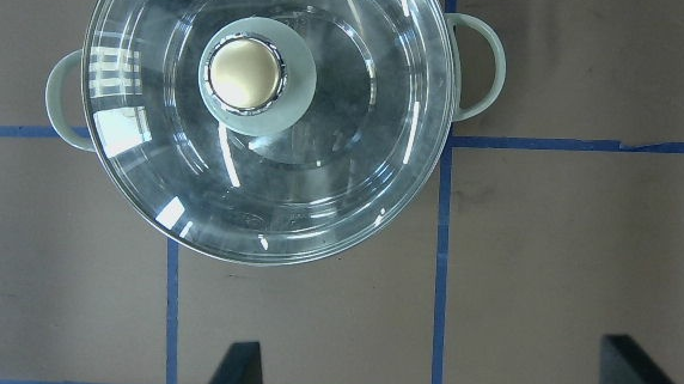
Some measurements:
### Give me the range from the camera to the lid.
29.6 centimeters

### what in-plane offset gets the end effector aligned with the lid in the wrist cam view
Left 7.5 centimeters, then up 8.5 centimeters

